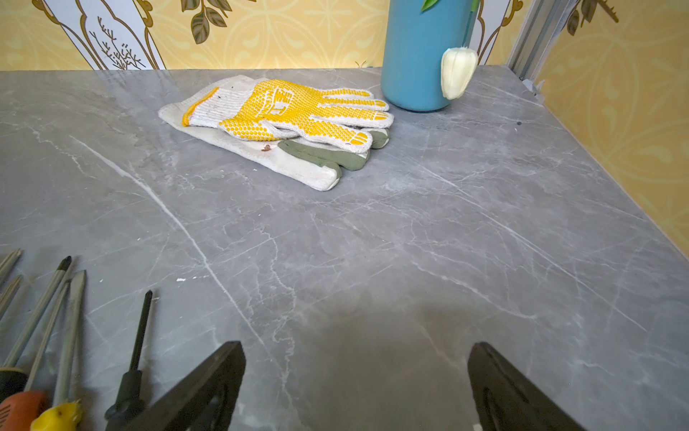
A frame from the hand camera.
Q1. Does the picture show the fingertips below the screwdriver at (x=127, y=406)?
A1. no

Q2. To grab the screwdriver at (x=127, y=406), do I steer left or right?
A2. left

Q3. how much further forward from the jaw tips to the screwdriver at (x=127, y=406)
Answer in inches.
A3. 0.3

